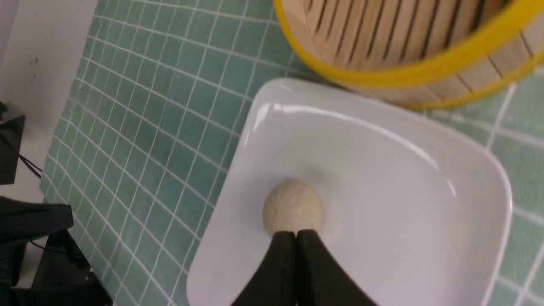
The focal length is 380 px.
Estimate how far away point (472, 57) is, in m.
0.22
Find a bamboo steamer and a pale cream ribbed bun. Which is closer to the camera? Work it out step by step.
Bamboo steamer: at (427, 69), depth ≈ 23.0 cm
Pale cream ribbed bun: at (293, 205), depth ≈ 30.9 cm
Comparison: 23.0 < 30.9
Closer: bamboo steamer
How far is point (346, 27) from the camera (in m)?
0.32
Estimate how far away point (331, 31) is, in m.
0.32
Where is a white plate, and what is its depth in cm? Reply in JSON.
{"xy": [410, 183], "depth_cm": 28.5}
